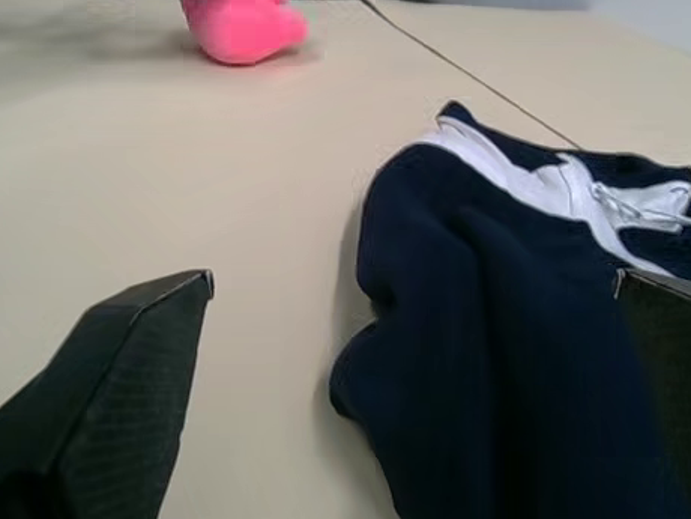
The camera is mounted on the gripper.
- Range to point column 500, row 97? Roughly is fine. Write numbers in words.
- Nineteen inches
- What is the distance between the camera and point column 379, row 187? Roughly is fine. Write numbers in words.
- Eleven inches
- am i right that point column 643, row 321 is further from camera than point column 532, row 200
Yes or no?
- No
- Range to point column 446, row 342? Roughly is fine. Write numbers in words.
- Seven inches
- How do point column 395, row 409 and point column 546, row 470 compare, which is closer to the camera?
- Point column 546, row 470
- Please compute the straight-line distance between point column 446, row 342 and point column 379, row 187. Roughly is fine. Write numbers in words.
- Four inches
